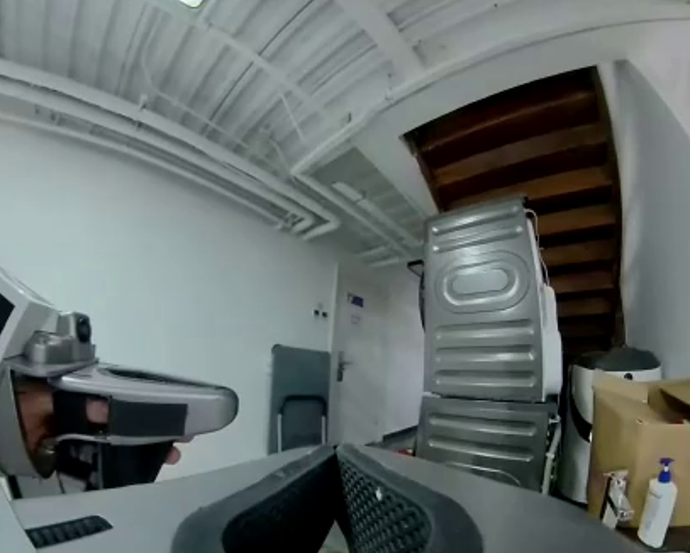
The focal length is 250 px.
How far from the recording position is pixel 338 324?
2.723 m

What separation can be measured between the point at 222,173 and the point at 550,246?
8.198 feet

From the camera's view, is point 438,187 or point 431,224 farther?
point 438,187

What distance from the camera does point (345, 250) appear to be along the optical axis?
10.107 feet

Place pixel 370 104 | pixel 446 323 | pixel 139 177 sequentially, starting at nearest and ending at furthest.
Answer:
pixel 446 323
pixel 370 104
pixel 139 177

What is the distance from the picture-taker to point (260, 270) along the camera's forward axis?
2.149 meters

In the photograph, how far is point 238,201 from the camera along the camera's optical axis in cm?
203.7

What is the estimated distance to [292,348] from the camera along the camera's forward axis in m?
2.008

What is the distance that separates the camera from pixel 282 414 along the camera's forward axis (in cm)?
175.9

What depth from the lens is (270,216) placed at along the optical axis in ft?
7.452

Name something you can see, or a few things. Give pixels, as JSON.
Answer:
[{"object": "bottle", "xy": [658, 506]}]

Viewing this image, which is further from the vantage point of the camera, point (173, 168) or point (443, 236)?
point (173, 168)

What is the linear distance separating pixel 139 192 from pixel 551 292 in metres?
2.479

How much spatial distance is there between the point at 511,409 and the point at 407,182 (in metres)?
1.676

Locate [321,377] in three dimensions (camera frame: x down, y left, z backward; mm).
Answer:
(903, 211, -2163)

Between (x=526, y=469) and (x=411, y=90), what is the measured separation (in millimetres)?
1764

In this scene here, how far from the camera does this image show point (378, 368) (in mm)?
3105

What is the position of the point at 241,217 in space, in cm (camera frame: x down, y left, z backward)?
(-52.6, 88.5, -213.2)
